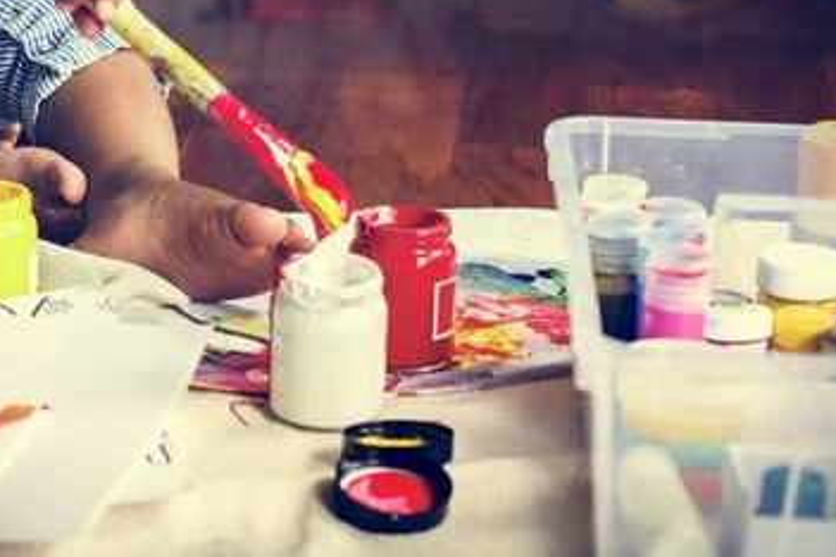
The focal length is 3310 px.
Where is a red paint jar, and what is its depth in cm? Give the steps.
Location: (413, 282)
Endpoints: (398, 205), (429, 365)
Size in the image = √((429 − 398)² + (365 − 205)²) = 163 px
Actual size ≈ 7.0 cm
Distance = focal length × actual size / size in the image = 3310 × 7.0 / 163 = 142.1 cm
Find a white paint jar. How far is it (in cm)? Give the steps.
Location: (329, 343)
Endpoints: (322, 429), (337, 255)
Size in the image = √((337 − 322)² + (429 − 255)²) = 175 px
Actual size ≈ 7.2 cm
Distance = focal length × actual size / size in the image = 3310 × 7.2 / 175 = 136.2 cm
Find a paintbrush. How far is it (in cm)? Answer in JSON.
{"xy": [139, 34], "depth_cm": 143.7}
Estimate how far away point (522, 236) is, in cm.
162.9
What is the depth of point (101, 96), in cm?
166.1
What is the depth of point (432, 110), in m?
1.889
